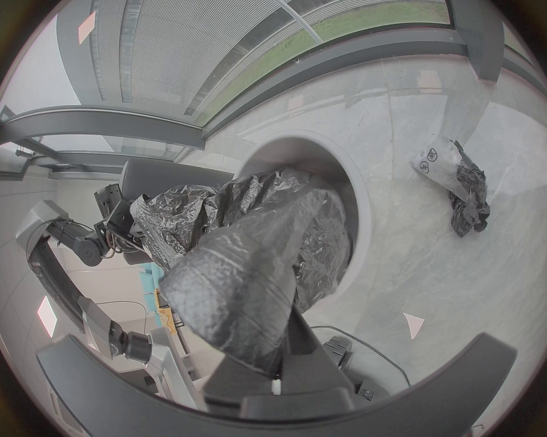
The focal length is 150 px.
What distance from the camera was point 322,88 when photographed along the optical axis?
0.356 m

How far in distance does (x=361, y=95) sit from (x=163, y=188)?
0.569 meters

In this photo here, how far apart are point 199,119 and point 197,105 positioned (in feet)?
0.516

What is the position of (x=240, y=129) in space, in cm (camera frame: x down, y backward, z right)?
(-43.6, -65.5, -16.1)

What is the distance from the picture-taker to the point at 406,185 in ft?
0.810

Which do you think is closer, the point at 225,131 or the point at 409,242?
the point at 409,242

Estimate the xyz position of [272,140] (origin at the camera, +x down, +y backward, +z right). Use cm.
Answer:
(-10.3, -18.4, -0.2)

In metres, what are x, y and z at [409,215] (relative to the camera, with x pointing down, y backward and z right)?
(-0.006, -0.246, 0.284)

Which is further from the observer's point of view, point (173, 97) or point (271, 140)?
point (173, 97)

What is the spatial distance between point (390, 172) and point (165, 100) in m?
1.046

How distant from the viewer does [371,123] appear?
0.924 feet

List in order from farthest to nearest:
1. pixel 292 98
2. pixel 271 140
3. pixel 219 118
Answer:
pixel 219 118 → pixel 292 98 → pixel 271 140

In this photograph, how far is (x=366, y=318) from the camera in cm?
29.3

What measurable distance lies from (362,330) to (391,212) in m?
0.301

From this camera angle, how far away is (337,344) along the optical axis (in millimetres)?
279

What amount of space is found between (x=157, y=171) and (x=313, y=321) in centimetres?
62.2

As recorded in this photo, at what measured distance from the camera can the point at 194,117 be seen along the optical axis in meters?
0.780

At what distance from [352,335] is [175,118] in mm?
1384

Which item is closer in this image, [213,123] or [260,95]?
[260,95]

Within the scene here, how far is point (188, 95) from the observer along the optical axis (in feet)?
1.826

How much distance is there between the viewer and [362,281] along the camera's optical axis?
12.29 inches

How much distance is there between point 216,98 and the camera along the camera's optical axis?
1.998ft

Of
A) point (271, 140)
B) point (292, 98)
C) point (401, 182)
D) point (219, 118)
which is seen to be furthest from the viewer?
point (219, 118)
